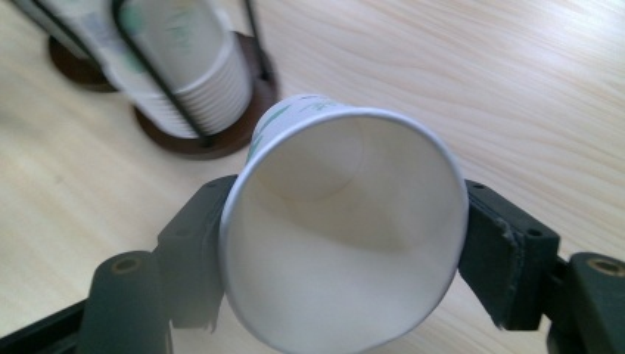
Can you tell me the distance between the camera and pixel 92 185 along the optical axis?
0.736 ft

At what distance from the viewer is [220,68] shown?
0.18 meters

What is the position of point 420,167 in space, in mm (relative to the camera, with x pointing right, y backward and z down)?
(31, -91, -3)

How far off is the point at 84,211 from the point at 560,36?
370mm

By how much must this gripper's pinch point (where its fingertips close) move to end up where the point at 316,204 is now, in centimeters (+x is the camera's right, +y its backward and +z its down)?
(-0.7, -4.9, 0.7)

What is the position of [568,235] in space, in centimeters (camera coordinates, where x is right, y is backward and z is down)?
(15.8, -19.6, 3.6)

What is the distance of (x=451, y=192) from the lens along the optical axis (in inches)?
3.33

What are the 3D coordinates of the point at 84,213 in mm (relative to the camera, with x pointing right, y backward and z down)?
(-156, -218, 25)

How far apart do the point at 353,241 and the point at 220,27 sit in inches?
5.29

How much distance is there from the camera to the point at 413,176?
97mm

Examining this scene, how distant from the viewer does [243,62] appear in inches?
9.24

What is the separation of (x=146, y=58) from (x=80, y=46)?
0.12 metres

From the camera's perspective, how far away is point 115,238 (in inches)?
8.32

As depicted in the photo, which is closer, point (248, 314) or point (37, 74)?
point (248, 314)

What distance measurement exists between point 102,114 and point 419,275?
0.832ft

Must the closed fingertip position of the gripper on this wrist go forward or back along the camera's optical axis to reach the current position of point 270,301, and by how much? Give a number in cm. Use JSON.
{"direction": "back", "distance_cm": 2.7}

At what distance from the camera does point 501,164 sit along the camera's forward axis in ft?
0.70

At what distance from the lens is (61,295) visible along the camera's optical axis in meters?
0.20

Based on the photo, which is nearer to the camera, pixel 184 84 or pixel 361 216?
pixel 361 216

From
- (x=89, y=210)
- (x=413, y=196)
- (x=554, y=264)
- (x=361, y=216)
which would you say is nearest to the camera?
(x=554, y=264)

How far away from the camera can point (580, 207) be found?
20.1cm

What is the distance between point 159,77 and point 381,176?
0.366 ft

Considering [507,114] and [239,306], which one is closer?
[239,306]

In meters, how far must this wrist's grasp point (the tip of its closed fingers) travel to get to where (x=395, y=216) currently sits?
0.02

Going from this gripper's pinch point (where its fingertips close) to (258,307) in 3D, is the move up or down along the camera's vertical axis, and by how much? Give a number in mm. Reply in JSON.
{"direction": "down", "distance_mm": 27}

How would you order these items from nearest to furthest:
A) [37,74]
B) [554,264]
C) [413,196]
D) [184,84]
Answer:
[554,264], [413,196], [184,84], [37,74]

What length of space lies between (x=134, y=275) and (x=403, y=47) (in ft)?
0.80
